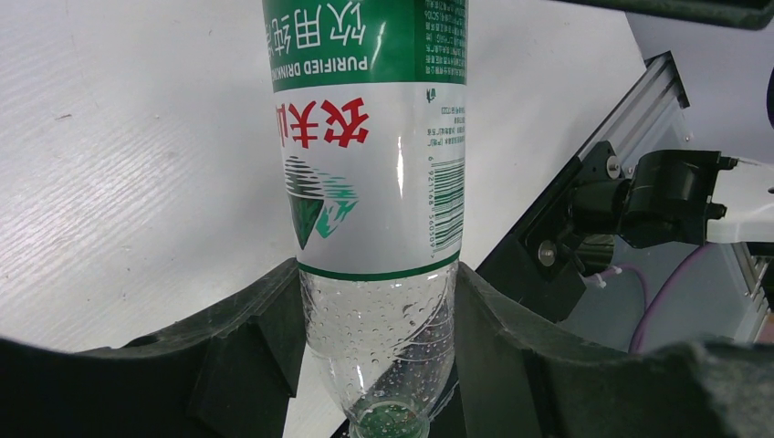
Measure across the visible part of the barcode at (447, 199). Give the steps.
True size: about 2.6 cm
Endpoints: (447, 161), (447, 247)
Size in pixels = 247 - 161 = 86 px
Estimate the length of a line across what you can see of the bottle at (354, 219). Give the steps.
True size: about 5.2 cm
Endpoints: (292, 219), (462, 219)
Size in pixels = 462 - 292 = 170 px
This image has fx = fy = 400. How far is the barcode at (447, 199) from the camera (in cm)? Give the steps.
Distance = focal length * true size / size in pixels = 400 * 2.6 / 86 = 12.1 cm
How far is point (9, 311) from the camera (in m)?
0.232
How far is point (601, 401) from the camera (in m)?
0.045
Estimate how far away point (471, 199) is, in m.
0.403
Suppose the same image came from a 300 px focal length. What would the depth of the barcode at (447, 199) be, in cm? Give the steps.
Distance = focal length * true size / size in pixels = 300 * 2.6 / 86 = 9.1 cm
